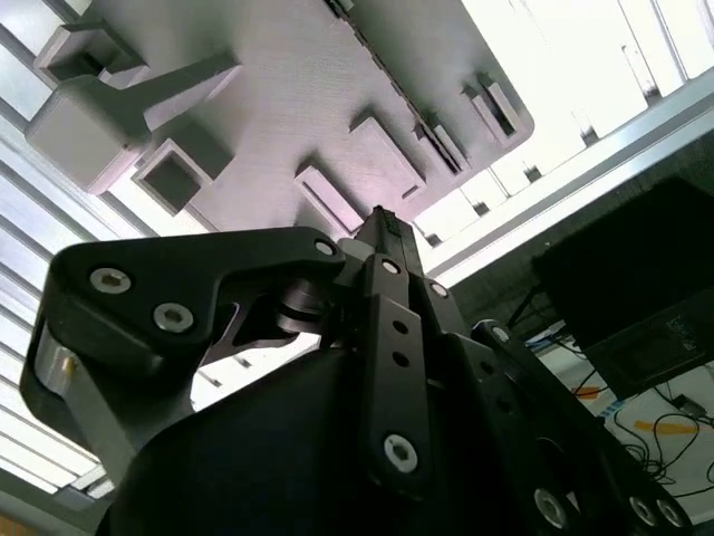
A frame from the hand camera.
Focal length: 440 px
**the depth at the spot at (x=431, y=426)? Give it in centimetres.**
7.6 cm, roughly.

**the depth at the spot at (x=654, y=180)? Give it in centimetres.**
110.6 cm, roughly.

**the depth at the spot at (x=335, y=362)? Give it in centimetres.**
8.5 cm, roughly.

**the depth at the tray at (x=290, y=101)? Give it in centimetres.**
26.3 cm, roughly.

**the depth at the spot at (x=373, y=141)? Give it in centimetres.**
26.6 cm, roughly.

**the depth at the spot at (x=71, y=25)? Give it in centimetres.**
21.9 cm, roughly.

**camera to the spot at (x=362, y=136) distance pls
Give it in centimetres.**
I'd say 26.5 cm.

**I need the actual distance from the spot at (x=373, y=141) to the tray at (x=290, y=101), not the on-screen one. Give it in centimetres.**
Around 5.5 cm.

